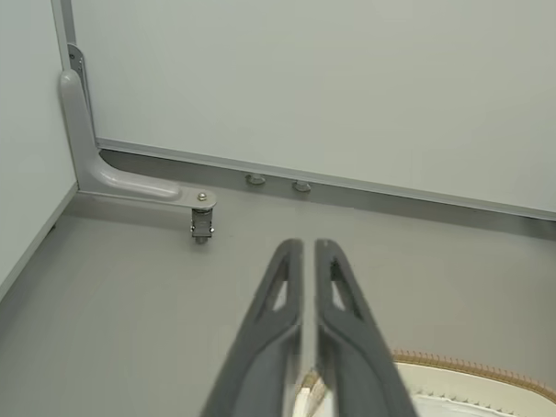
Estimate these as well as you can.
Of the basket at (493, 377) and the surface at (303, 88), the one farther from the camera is the surface at (303, 88).
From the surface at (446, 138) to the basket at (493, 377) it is 0.43m.
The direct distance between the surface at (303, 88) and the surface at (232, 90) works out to 0.11m.
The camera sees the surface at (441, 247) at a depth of 0.81m.
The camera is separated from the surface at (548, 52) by 0.66m.
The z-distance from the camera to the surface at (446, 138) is 0.75m.
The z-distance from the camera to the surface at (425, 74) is 0.69m.
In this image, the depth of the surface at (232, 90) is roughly 0.72m.
